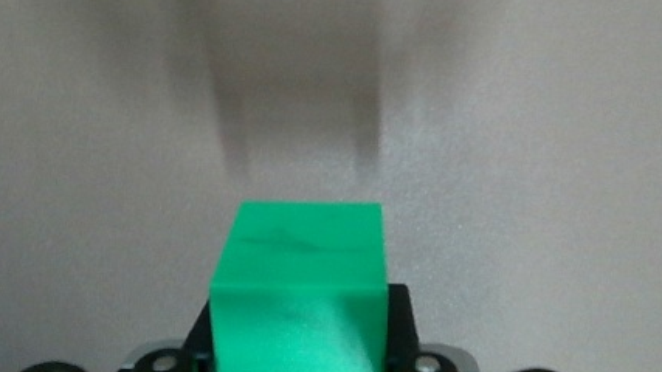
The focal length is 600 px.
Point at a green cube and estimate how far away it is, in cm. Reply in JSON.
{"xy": [303, 320], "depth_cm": 11.4}
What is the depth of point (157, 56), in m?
0.188
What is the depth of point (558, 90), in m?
0.190
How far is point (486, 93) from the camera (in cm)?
19.1
